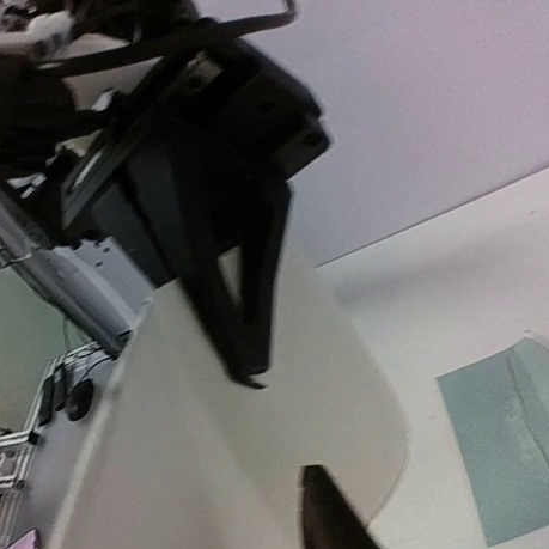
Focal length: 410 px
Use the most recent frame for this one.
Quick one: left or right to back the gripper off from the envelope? left
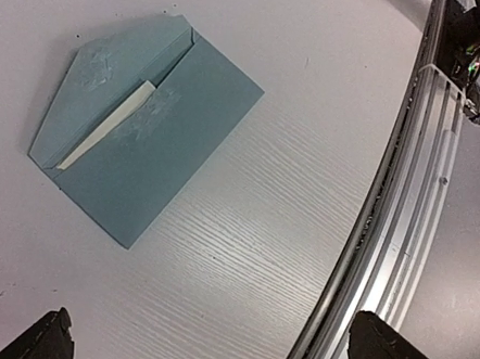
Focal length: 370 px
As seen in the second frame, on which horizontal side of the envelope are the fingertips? right
